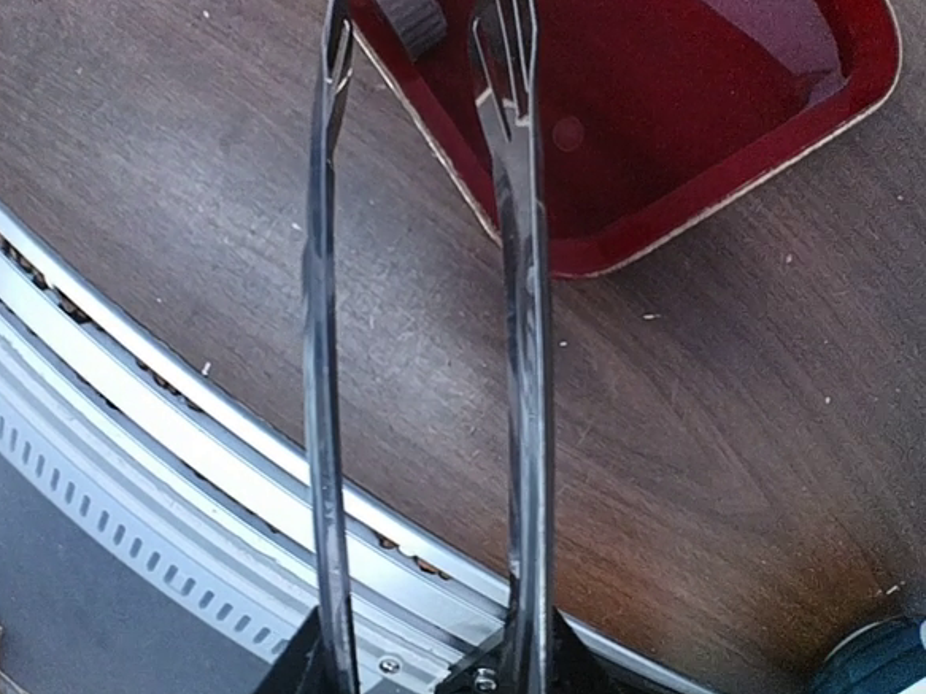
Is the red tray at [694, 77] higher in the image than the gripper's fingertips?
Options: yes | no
yes
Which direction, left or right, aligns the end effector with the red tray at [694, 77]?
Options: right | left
right
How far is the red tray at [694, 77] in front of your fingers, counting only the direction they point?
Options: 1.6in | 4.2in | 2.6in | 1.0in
4.2in
